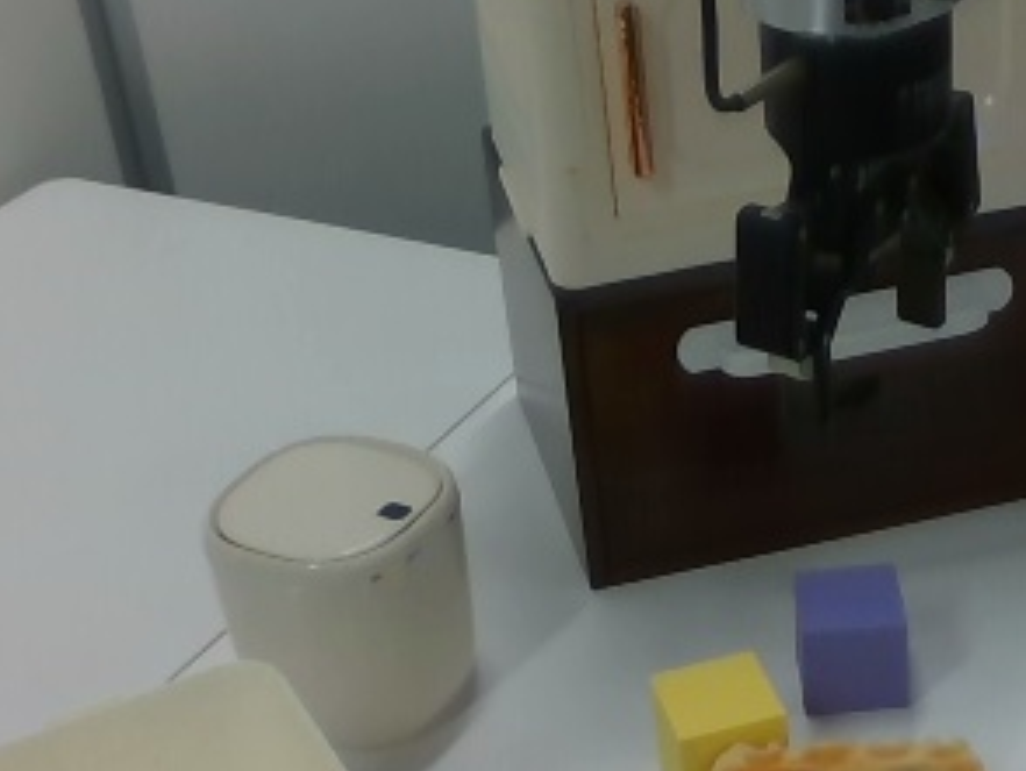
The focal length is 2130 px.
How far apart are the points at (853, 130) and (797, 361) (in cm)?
10.0
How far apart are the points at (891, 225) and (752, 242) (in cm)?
7.8
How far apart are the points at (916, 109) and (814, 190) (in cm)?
5.1
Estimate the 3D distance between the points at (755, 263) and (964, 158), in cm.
13.2
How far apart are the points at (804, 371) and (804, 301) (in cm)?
4.0
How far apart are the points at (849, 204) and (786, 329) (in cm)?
5.7
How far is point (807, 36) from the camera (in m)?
0.823
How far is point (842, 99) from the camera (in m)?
0.809
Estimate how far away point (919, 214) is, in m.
0.897
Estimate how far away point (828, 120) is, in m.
0.815
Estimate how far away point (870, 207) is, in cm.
84.5
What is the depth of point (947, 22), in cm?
81.5
